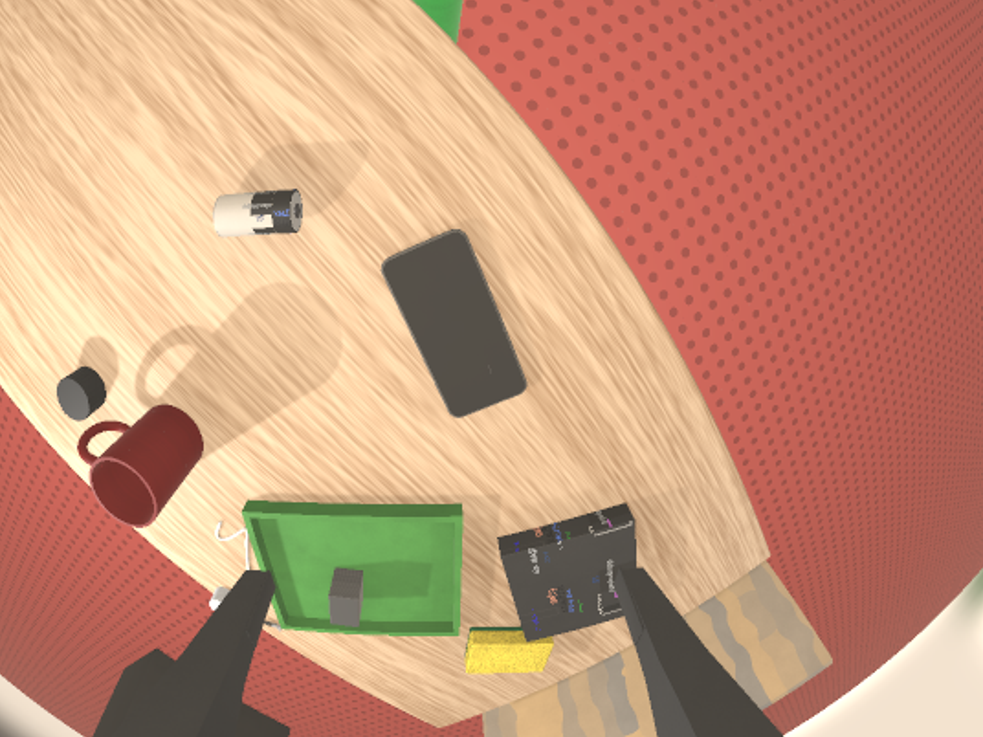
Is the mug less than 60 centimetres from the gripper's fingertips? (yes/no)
yes
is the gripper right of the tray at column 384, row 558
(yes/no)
yes
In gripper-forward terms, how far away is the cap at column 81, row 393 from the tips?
23.3 centimetres in the pointing direction.
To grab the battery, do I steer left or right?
Confirmed: left.
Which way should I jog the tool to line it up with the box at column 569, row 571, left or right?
Right, no doubt.
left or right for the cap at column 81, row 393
Hmm, left.
